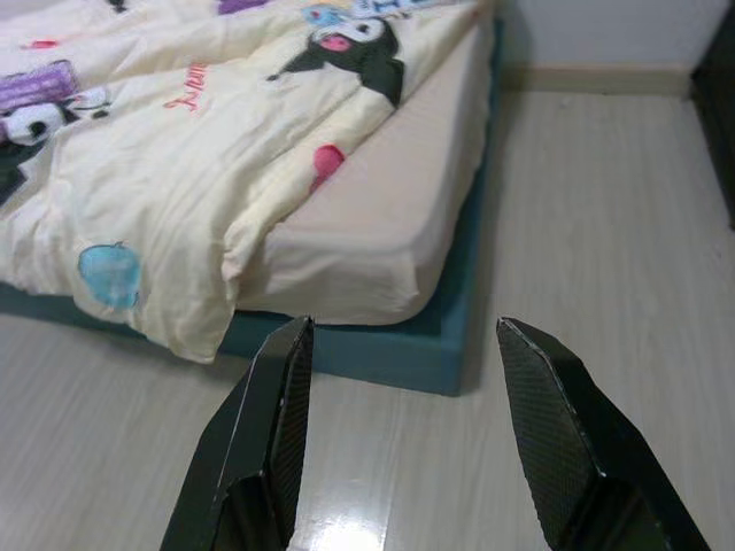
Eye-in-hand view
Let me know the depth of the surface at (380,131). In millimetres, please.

Maybe 610mm.

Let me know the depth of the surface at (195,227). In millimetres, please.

Maybe 504mm.

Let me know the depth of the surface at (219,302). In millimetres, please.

Maybe 553mm.

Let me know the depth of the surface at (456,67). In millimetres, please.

Maybe 687mm.

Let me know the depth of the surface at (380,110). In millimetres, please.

Maybe 612mm.

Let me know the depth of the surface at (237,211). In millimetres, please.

Maybe 518mm.

